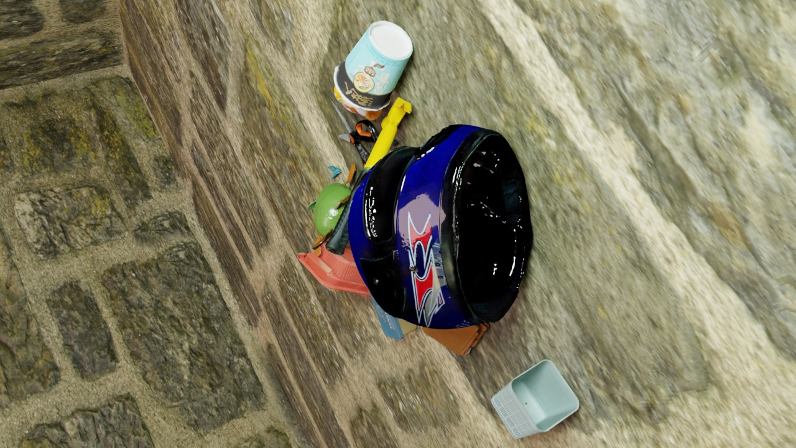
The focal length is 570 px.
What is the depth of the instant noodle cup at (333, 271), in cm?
135.0
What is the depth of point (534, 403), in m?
0.89
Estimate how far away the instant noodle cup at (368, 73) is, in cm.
94.9
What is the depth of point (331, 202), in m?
1.23
